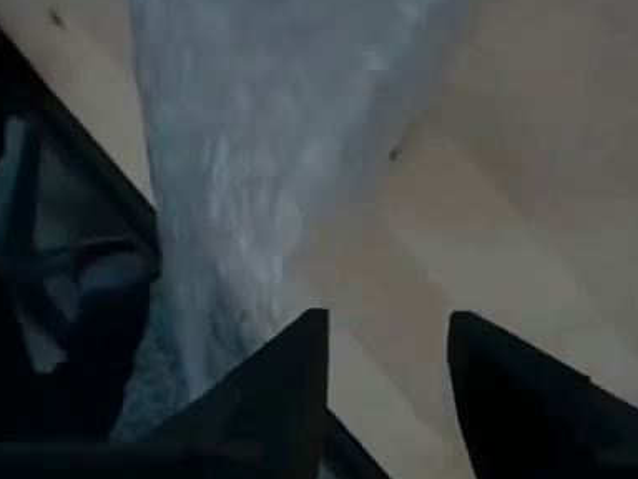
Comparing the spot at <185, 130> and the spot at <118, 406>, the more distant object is the spot at <118, 406>.
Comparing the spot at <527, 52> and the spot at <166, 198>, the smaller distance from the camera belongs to the spot at <527, 52>.
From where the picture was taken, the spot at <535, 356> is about 8.1 cm away.
